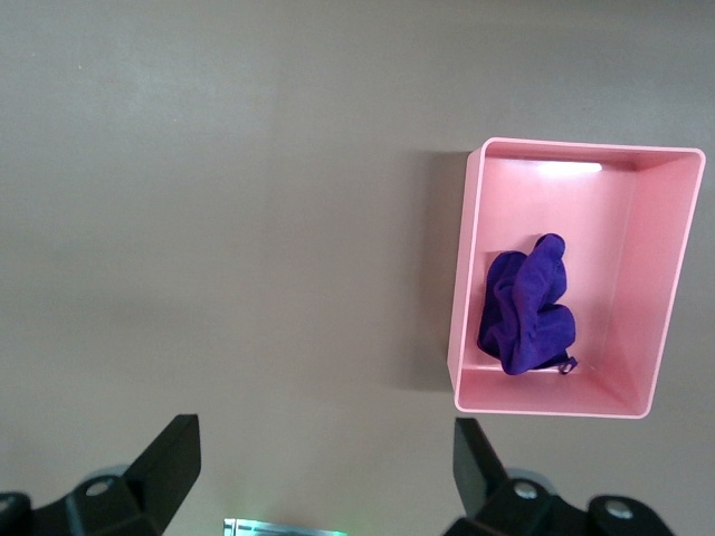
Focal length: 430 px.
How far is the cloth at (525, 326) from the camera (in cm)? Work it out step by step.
Actual size: about 15.2 cm
Endpoints: (522, 253), (528, 370)
Size in the image = sqrt((528 - 522)^2 + (370 - 253)^2) = 117 px
Depth = focal length * actual size / size in the image = 430 * 15.2 / 117 = 55.9 cm
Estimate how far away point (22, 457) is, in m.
0.653
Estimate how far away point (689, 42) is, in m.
0.525
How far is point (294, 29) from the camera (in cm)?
52.4
